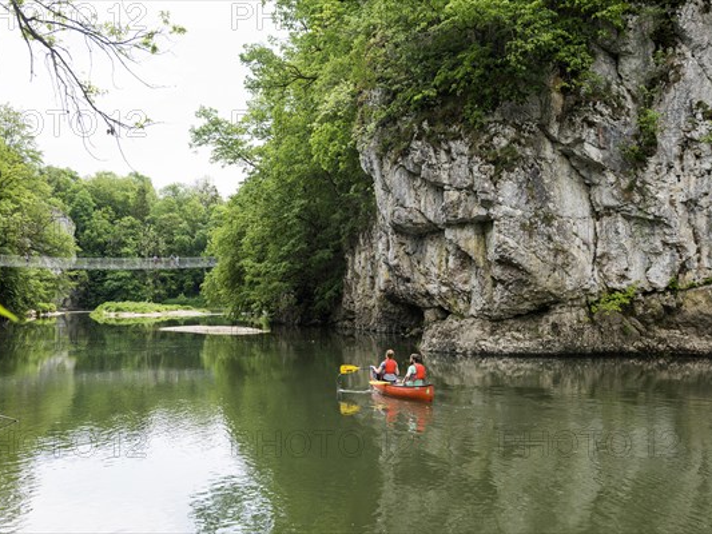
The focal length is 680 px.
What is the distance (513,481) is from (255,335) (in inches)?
1030

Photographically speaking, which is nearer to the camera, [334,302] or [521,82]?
[521,82]

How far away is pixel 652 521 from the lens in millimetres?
7654

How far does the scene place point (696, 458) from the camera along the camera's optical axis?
10119mm

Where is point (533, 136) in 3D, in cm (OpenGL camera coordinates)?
(572, 419, -2172)

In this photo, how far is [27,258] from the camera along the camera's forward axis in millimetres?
38857

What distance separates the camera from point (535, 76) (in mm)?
21107

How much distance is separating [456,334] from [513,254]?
12.3ft

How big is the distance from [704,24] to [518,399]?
46.2 ft

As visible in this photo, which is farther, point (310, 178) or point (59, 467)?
point (310, 178)

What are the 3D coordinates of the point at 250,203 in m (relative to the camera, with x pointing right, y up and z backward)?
(-5.84, 3.51, -37.49)

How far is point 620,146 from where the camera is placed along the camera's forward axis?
70.1 feet

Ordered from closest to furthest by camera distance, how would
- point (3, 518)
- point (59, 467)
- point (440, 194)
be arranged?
point (3, 518) → point (59, 467) → point (440, 194)

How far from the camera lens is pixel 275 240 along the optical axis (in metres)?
36.1

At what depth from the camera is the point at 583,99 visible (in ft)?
69.6

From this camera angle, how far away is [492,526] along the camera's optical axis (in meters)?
7.74

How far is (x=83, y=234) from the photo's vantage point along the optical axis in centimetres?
7797

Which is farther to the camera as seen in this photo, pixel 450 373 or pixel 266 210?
pixel 266 210

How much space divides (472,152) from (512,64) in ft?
10.2

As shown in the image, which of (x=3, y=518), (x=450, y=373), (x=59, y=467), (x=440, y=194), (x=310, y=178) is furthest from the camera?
(x=310, y=178)

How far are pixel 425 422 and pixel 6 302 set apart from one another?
34958mm

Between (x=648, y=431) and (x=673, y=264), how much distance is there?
35.1 ft

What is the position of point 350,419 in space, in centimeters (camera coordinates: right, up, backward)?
(-11, -307, -1359)
